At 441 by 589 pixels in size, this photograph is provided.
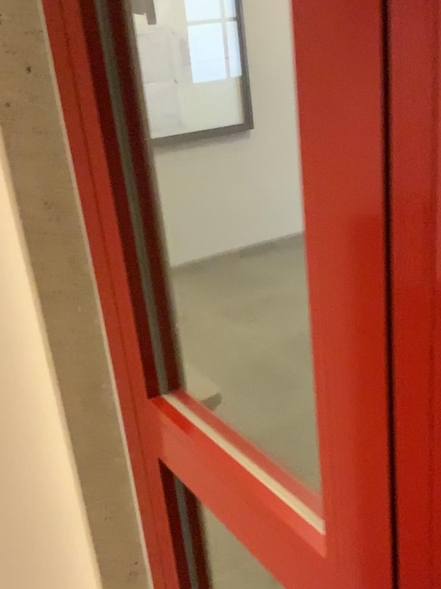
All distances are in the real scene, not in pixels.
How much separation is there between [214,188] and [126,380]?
419mm

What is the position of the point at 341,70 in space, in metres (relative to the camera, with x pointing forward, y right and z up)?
(0.45, 0.07, 0.14)

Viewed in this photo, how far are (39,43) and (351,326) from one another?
25.7 inches

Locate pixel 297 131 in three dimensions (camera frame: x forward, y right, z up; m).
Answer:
(0.49, 0.05, 0.11)

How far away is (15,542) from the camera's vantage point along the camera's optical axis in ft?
4.15

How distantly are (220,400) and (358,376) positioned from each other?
937 millimetres

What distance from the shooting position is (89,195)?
0.93m

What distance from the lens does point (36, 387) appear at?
1.22m

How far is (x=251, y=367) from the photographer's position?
4.69 feet

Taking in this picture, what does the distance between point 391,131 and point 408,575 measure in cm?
31

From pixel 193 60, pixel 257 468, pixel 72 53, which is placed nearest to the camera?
pixel 257 468

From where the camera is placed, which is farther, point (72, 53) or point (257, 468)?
point (72, 53)

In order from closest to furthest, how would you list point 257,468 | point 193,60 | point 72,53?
point 257,468 → point 72,53 → point 193,60

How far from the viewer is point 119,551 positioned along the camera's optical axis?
47.8 inches

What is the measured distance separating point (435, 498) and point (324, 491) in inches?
5.6

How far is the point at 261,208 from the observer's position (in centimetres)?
134

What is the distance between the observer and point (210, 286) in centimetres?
134

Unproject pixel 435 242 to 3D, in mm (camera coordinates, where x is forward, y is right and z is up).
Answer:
(426, 129, 31)

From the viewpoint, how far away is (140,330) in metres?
0.97

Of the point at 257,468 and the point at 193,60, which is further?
the point at 193,60

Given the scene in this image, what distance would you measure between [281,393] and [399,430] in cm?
100

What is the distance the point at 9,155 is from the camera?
998 mm
